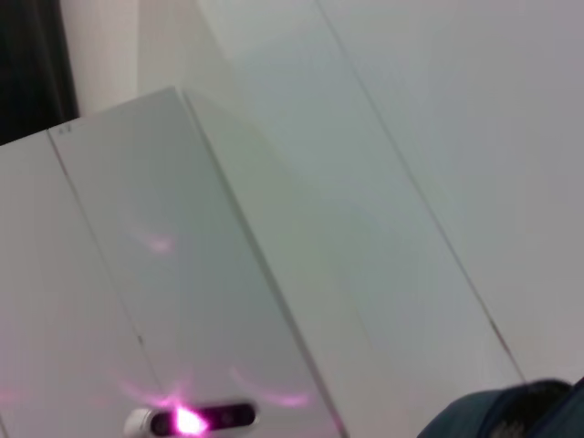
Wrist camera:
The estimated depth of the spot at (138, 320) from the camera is 1.45 metres.
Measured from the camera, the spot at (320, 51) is 0.81 metres away.
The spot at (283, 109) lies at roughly 1.00 metres from the camera.
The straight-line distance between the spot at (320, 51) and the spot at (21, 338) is 1.08 metres.
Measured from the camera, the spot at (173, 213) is 1.53 metres away.
